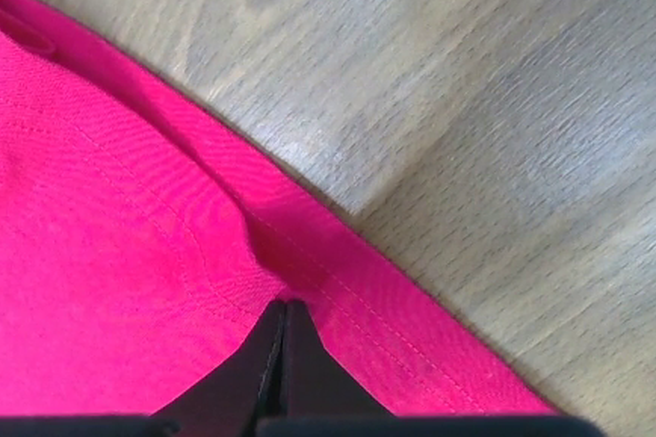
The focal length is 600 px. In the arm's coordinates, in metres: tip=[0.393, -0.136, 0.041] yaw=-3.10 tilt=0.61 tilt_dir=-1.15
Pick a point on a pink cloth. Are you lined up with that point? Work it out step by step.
Pink cloth: at (85, 242)
Where the gripper would land, going straight down: (302, 293)
Gap right in the image ≈ -0.067 m
Gap up in the image ≈ 0.010 m
Image right, in the arm's axes = (cos(yaw), sin(yaw)) = (cos(-3.10), sin(-3.10)) = (-0.999, -0.042)
Image up, in the arm's axes = (-sin(yaw), cos(yaw)) = (0.042, -0.999)
Move = gap right × image right + gap up × image up = -0.067 × (-0.999, -0.042) + 0.010 × (0.042, -0.999) = (0.067, -0.007) m
Goal = tip + move = (0.393, -0.136) + (0.067, -0.007) = (0.460, -0.143) m
Length of the move = √(0.067² + (-0.007)²) = 0.067 m
Lined up (within 0.02 m)? 0.067 ≥ 0.02, so no
